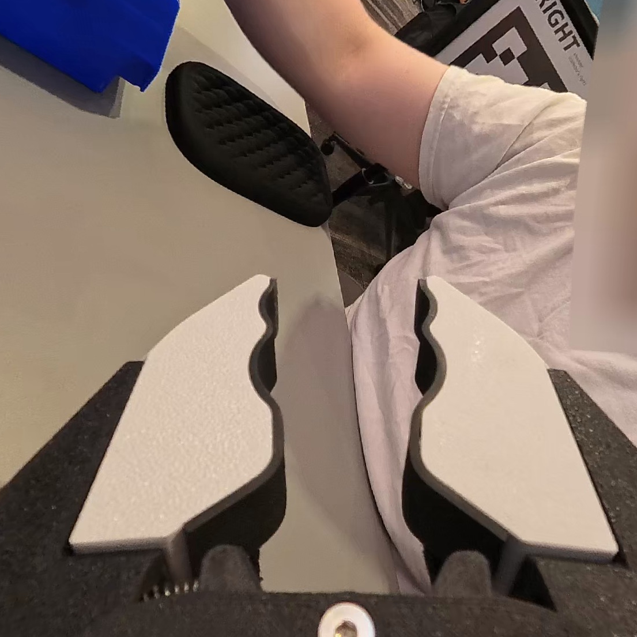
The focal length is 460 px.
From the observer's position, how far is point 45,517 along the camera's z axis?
0.068 m

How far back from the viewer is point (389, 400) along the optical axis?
407 millimetres

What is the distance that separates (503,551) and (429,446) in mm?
18

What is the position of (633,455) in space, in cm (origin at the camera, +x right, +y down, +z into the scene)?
(5.2, 2.2, 7.2)

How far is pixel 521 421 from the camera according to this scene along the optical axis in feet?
0.260

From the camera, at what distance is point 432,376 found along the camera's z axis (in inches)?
3.86

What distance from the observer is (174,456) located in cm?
7.6

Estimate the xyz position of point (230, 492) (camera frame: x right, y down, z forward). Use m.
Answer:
(-0.012, 0.025, 0.070)

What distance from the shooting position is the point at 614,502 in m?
0.066

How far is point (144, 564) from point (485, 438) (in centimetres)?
5.3

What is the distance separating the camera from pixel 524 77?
0.682 meters

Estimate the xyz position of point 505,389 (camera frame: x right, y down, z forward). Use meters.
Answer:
(0.036, 0.014, 0.086)

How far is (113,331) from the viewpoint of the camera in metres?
0.278

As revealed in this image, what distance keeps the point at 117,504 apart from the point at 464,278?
1.210 ft

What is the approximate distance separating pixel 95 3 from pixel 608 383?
40.4cm

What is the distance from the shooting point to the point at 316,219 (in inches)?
18.43
